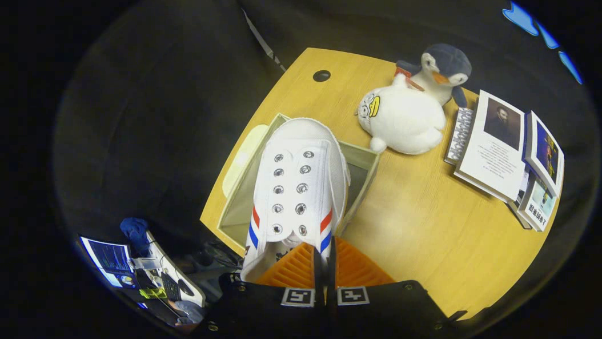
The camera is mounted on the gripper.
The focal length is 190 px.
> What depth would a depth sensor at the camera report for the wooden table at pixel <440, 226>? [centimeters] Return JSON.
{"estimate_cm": 31.1}
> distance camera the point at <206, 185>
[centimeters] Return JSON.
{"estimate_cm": 97.6}
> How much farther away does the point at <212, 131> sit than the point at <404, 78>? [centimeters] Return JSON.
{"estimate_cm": 53.1}
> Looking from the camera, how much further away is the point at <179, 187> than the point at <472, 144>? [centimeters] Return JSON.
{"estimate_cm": 57.5}
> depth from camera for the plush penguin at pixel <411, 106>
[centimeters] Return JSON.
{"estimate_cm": 28.0}
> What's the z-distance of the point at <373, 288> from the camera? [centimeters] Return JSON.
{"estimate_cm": 6.3}
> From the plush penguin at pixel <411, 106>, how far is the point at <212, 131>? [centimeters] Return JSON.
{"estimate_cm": 84.6}
